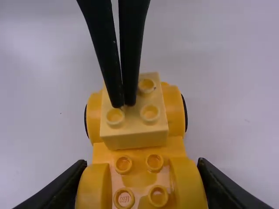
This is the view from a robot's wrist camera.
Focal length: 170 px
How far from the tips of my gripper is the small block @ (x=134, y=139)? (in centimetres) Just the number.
2.5

